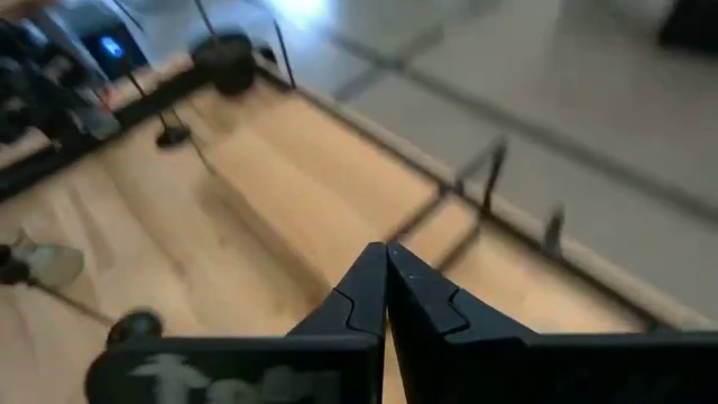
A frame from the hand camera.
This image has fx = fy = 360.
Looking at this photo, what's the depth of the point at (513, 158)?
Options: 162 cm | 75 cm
162 cm
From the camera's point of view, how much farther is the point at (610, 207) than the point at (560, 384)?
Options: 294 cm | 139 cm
139 cm
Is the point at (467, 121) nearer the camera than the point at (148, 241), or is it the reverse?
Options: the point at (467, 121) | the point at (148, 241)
the point at (148, 241)
